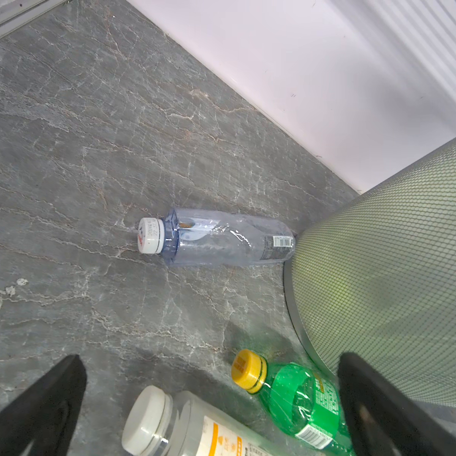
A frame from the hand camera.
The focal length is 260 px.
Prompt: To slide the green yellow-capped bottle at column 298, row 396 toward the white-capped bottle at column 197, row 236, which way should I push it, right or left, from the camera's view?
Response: Left

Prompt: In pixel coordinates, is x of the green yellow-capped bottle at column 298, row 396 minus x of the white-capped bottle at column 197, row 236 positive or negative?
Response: Positive

